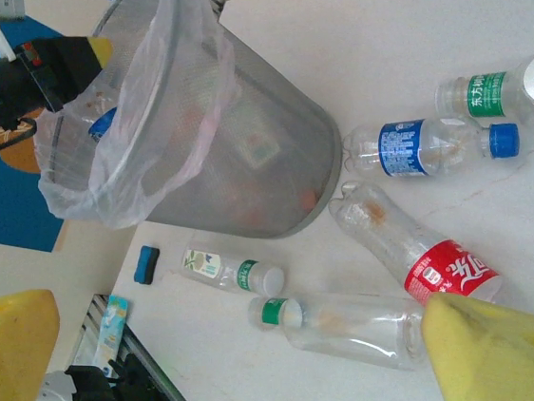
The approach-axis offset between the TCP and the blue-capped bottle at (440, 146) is 10.0 in.
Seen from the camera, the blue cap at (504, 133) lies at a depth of 12.6 in.
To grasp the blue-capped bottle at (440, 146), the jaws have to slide right.
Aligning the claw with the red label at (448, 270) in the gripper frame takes 6.8 in right and 5.3 in down.
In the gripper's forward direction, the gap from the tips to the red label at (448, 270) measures 6.7 in.
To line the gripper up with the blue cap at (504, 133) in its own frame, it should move 9.0 in right and 1.5 in down.
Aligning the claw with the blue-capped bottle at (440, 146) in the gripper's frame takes 7.4 in right and 2.3 in down.
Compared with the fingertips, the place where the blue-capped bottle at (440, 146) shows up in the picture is higher.
